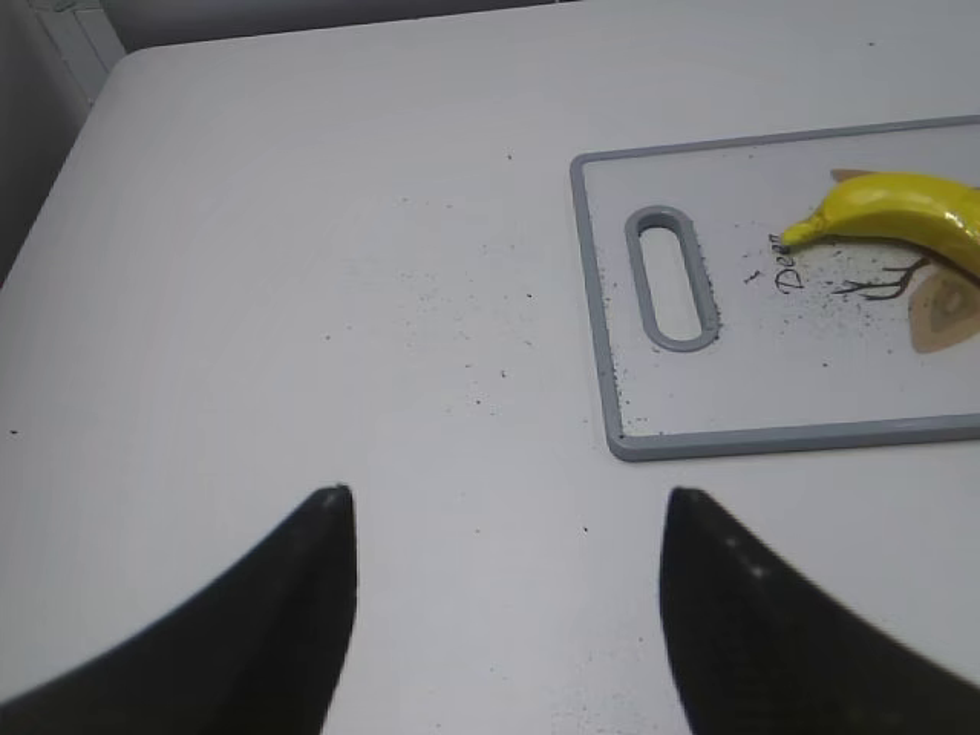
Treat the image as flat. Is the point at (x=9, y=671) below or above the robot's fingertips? below
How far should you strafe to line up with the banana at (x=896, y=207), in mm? right by 213 mm
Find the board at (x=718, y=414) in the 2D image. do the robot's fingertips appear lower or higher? lower
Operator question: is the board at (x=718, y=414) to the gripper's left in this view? no
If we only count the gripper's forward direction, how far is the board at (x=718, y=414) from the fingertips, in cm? roughly 23.5 cm
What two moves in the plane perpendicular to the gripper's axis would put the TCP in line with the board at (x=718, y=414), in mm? right by 107 mm, down by 89 mm
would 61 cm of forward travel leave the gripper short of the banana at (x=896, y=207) no
